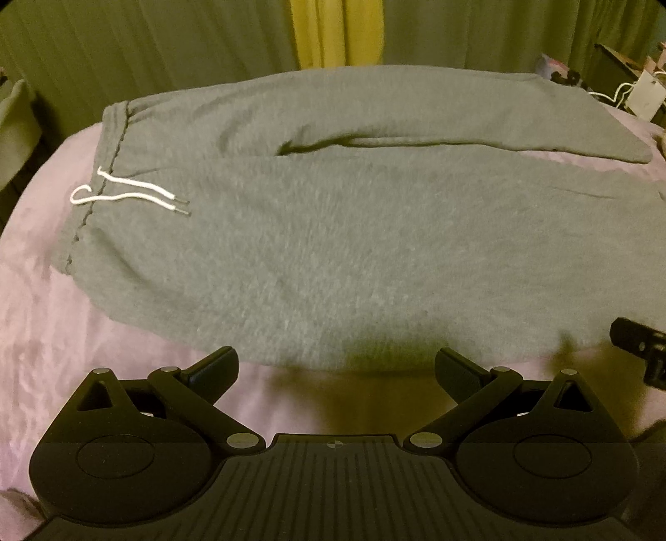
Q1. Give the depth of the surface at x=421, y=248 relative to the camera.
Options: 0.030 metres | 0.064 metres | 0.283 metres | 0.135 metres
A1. 0.283 metres

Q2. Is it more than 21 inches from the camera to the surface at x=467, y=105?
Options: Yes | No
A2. No

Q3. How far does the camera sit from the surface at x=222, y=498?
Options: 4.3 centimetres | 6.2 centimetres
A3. 4.3 centimetres

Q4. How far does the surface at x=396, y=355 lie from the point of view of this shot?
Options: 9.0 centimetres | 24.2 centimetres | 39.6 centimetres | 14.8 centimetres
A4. 24.2 centimetres

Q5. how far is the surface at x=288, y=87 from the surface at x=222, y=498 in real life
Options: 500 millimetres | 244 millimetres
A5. 500 millimetres

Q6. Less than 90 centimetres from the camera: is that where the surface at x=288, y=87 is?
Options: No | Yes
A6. Yes

